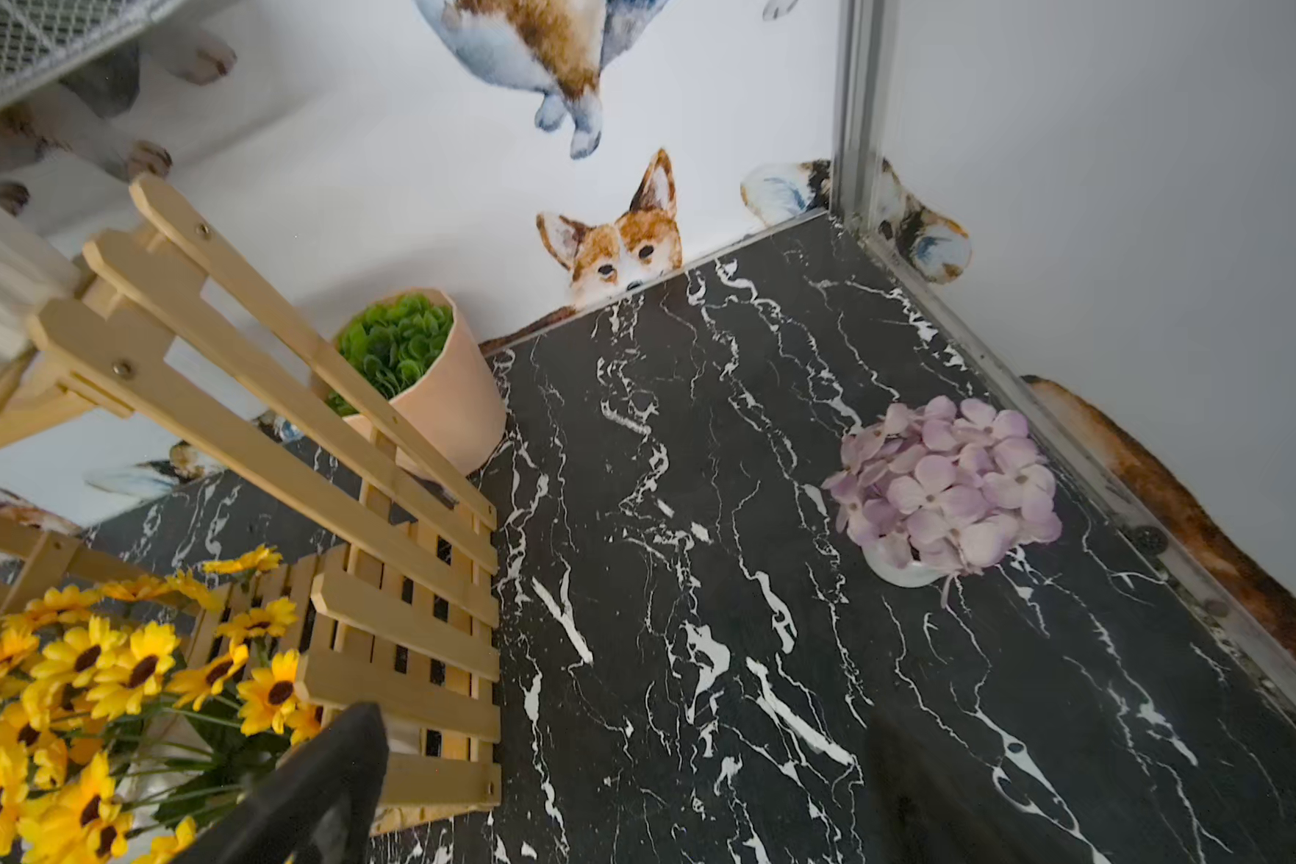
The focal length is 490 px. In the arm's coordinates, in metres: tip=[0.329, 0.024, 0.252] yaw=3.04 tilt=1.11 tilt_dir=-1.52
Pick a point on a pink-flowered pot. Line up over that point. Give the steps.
Pink-flowered pot: at (941, 487)
Spot straight below the gripper: (750, 795)
Gap right in the image ≈ 0.114 m
Gap up in the image ≈ 0.109 m
Image right, in the arm's axes = (cos(yaw), sin(yaw)) = (cos(3.04), sin(3.04)) = (-0.995, 0.101)
Image up, in the arm's axes = (-sin(yaw), cos(yaw)) = (-0.101, -0.995)
Move = gap right × image right + gap up × image up = 0.114 × (-0.995, 0.101) + 0.109 × (-0.101, -0.995) = (-0.124, -0.097) m
Target = tip + move = (0.329, 0.024) + (-0.124, -0.097) = (0.205, -0.073) m
Distance to move = √((-0.124)² + (-0.097)²) = 0.157 m
Lined up to begin with (within 0.02 m)? 0.157 ≥ 0.02, so no
